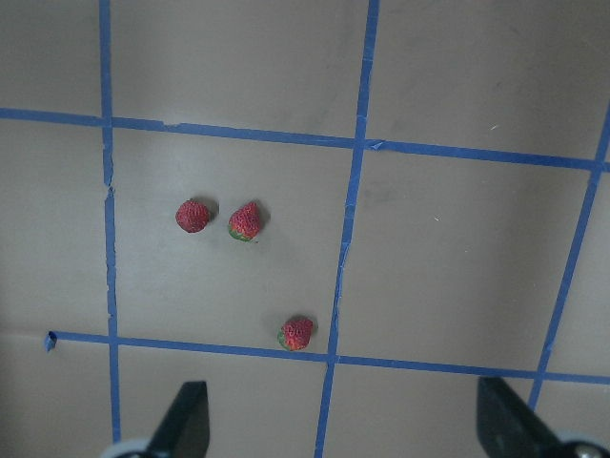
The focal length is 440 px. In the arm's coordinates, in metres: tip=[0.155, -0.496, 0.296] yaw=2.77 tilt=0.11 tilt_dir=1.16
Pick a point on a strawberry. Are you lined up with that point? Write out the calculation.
Strawberry: pixel (193, 214)
Spot straight below the gripper: (322, 224)
Error right in the image ≈ -0.123 m
Error up in the image ≈ 0.019 m
Image right, in the arm's axes = (cos(yaw), sin(yaw)) = (cos(2.77), sin(2.77)) = (-0.932, 0.363)
Image up, in the arm's axes = (-sin(yaw), cos(yaw)) = (-0.363, -0.932)
Move = error right * image right + error up * image up = -0.123 * (-0.932, 0.363) + 0.019 * (-0.363, -0.932) = (0.108, -0.062) m
New position = tip + move = (0.155, -0.496) + (0.108, -0.062) = (0.263, -0.558) m
Length of the move = sqrt(0.108^2 + (-0.062)^2) = 0.125 m
Lined up (within 0.02 m)? 0.125 >= 0.02, so no
